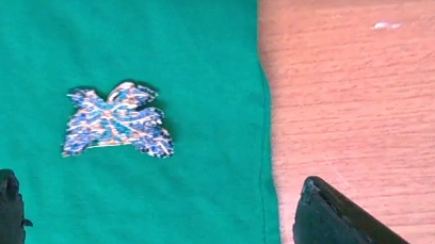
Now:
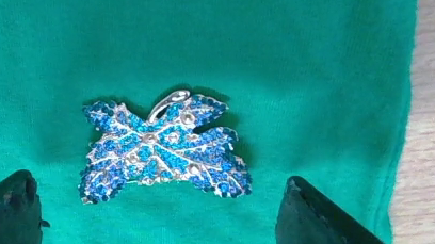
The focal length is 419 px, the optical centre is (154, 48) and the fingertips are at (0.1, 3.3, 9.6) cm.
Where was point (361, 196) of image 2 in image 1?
[247, 161]
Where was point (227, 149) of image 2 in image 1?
[157, 123]
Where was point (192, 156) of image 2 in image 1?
[134, 126]
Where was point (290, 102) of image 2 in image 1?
[196, 93]
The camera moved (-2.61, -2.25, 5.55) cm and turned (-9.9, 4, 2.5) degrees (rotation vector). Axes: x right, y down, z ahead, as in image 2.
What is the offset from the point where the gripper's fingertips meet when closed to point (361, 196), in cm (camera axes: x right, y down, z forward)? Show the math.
In image 1: (247, 161)
Lens distortion: small
Corrected for the turn = (247, 161) rotated by (9.9, -4, -2.5) degrees = (217, 82)
Shift in x = 217 − 361 = -144 px
Pixels from centre = 217 − 154 = 63 px
Depth = (focal length × move right − pixels from centre × move ahead) ÷ shift = (419 × (-2.61) − 63 × 5.55) ÷ (-144) = (-1093.59 − 349.65) ÷ (-144) = -1443.24 ÷ (-144) = 10.0 cm
Right of the camera = (x − centre x) × depth ÷ focal length = (361 − 154) × 10.0 ÷ 419 = 4.9 cm
Down from the camera = (y − centre y) × depth ÷ focal length = (196 − 48) × 10.0 ÷ 419 = 3.5 cm
Offset = (right, down, depth) − fingertips = (4.9, 3.5, 10.0) − (0.1, 3.3, 9.6) = (4.8, 0.2, 0.4) cm
Is that point where the fingertips would close? maybe
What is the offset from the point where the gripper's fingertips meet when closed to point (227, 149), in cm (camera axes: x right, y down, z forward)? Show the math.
In image 1: (157, 123)
Lens distortion: small
Corrected for the turn = (157, 123) rotated by (9.9, -4, -2.5) degrees = (129, 50)
Shift in y = 50 − 149 = -99 px
Pixels from centre = 50 − 48 = 2 px
Depth = (focal length × move down − pixels from centre × move ahead) ÷ shift = (419 × (-2.25) − 2 × 5.55) ÷ (-99) = (-942.75 − 11.1) ÷ (-99) = -953.85 ÷ (-99) = 9.6 cm
Right of the camera = (x − centre x) × depth ÷ focal length = (227 − 154) × 9.6 ÷ 419 = 1.7 cm
Down from the camera = (y − centre y) × depth ÷ focal length = (149 − 48) × 9.6 ÷ 419 = 2.3 cm
Offset = (right, down, depth) − fingertips = (1.7, 2.3, 9.6) − (0.1, 3.3, 9.6) = (1.6, -1.0, 0.0) cm
Is that point where the fingertips would close? maybe
